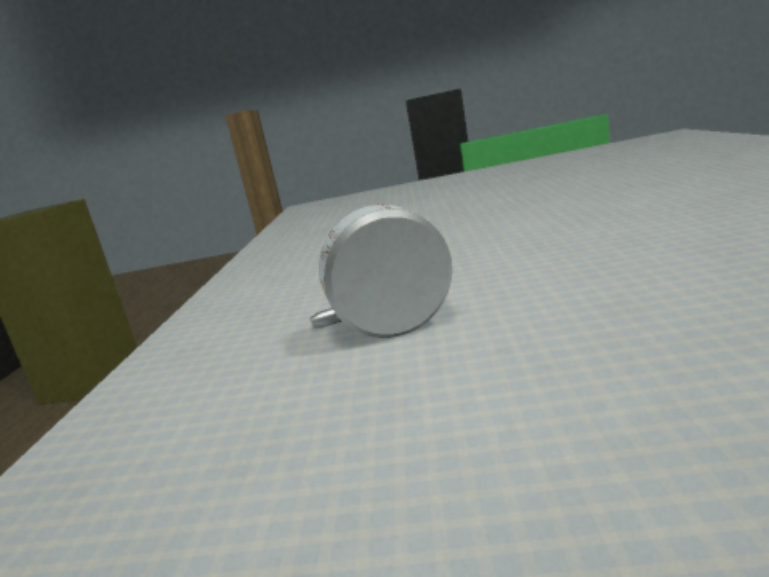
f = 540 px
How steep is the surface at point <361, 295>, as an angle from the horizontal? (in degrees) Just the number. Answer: 90
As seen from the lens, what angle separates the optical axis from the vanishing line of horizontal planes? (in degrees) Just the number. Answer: 18
